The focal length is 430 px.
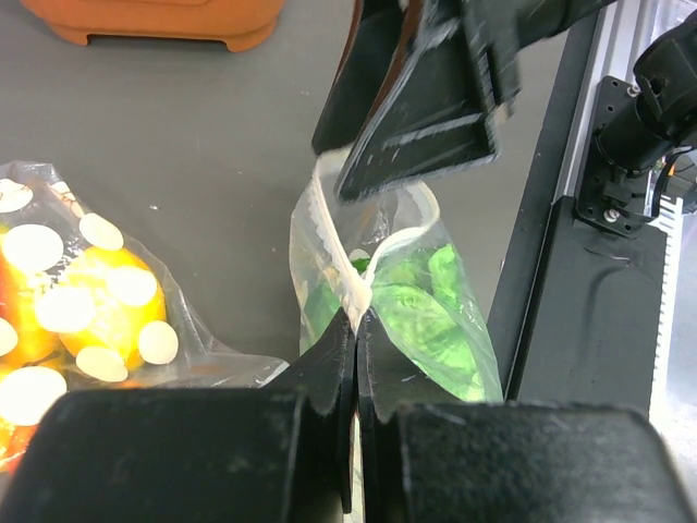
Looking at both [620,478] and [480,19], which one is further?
[480,19]

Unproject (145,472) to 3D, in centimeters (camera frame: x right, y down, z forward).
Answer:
(-1.5, 1.5, 3.1)

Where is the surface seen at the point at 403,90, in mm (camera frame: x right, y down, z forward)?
(21, -73, 181)

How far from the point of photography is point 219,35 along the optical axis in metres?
0.398

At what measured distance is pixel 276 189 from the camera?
0.380 meters

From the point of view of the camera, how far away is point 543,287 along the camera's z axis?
385 mm

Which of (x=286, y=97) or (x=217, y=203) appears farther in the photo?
(x=286, y=97)

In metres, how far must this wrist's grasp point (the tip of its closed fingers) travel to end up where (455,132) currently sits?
0.105

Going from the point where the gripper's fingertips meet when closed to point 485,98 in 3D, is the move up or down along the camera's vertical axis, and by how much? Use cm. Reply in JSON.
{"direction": "up", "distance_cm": 9.0}

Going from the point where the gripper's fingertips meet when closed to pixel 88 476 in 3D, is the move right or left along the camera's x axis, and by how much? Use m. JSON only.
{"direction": "left", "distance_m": 0.020}

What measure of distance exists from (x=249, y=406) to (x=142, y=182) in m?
0.380

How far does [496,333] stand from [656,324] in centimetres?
15.5

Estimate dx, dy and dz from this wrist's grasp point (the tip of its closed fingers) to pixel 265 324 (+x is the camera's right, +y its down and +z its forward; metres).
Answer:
(-0.072, 0.030, 0.189)

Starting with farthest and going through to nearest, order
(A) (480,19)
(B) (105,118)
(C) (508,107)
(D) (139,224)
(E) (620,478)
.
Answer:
(B) (105,118), (D) (139,224), (C) (508,107), (A) (480,19), (E) (620,478)

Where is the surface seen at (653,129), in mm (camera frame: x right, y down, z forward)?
(272, -120, 381)

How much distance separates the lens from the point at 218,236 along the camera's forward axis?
35.7cm

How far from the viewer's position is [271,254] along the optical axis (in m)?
0.359

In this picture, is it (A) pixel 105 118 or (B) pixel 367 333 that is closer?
(B) pixel 367 333

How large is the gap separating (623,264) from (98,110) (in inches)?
20.01

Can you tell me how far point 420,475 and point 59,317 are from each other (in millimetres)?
278

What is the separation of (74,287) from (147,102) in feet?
0.694

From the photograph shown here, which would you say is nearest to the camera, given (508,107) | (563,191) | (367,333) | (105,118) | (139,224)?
(367,333)

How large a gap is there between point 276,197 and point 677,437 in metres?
0.402

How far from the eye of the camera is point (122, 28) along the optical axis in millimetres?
380

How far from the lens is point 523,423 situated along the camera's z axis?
0.109 ft

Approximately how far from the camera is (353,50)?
0.761 ft

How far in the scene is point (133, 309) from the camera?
27.2cm
